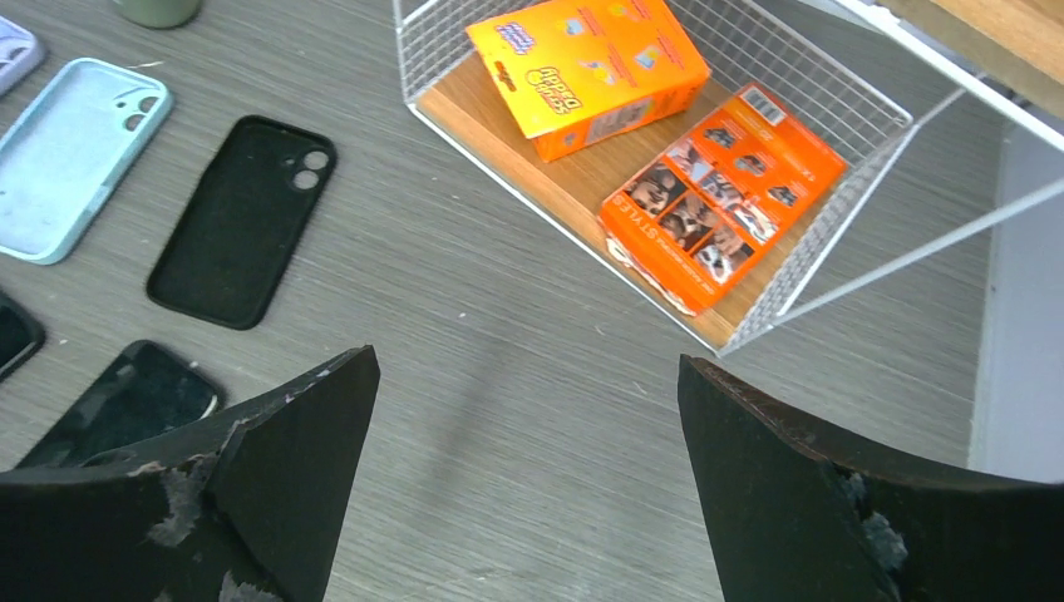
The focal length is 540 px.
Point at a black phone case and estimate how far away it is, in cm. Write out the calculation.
Pixel: (234, 238)
Endpoints: (197, 316), (287, 126)
Span in the image = √((287 − 197)² + (316 − 126)²) = 210 px
Actual span ≈ 15.2 cm
Distance = focal length × actual span ÷ span in the image = 540 × 15.2 ÷ 210 = 39.1 cm
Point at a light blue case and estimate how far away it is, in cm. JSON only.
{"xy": [79, 134], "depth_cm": 37.8}
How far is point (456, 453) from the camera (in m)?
0.345
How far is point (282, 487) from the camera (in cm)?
9.7
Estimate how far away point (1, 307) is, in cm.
33.3
